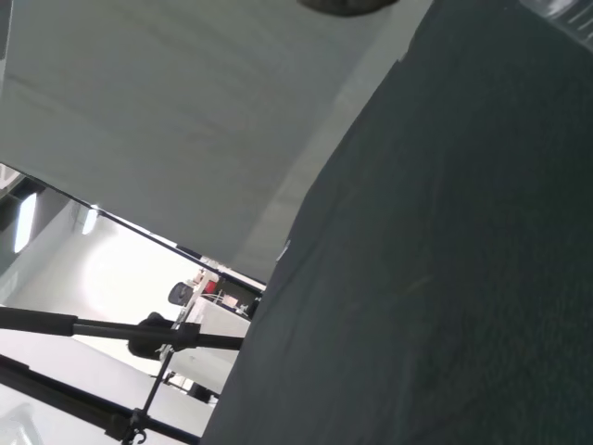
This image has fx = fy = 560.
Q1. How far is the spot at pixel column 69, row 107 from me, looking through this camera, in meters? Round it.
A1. Around 2.1 m

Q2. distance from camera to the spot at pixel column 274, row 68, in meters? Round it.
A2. Around 1.9 m

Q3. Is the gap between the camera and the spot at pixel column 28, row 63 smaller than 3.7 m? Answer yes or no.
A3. Yes

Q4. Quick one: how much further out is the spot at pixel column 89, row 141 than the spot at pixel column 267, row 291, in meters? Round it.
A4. Around 1.4 m

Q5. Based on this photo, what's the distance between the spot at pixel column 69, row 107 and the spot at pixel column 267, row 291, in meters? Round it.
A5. Around 1.6 m

